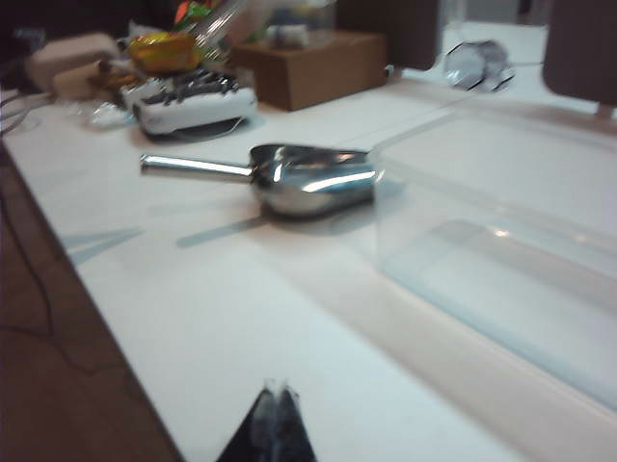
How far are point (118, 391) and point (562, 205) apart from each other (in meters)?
1.14

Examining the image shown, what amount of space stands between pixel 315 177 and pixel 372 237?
0.258 ft

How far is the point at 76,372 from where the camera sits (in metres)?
1.22

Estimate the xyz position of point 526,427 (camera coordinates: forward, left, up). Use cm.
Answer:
(23.6, -11.4, -10.6)

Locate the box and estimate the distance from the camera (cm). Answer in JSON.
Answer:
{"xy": [501, 250], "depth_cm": 36.7}

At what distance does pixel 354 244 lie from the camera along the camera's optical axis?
1.291 feet

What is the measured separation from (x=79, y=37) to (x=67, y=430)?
92.8 centimetres

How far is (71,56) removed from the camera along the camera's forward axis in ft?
2.84

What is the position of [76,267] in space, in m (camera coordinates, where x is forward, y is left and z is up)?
(0.395, 0.213, -0.034)

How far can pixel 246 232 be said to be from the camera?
42.4 centimetres

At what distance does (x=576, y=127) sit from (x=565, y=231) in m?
0.44

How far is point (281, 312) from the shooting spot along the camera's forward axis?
0.33 metres

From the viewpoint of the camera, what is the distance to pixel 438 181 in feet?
0.89

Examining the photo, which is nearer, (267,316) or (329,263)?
(267,316)

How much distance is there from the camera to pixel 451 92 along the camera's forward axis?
0.77 meters

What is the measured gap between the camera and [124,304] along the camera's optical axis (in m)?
0.34

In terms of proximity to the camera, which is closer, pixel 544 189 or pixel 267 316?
pixel 267 316

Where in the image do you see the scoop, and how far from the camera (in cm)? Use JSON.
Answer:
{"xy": [308, 178], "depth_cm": 41.5}

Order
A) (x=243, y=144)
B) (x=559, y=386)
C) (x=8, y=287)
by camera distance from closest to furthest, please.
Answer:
(x=559, y=386) → (x=243, y=144) → (x=8, y=287)
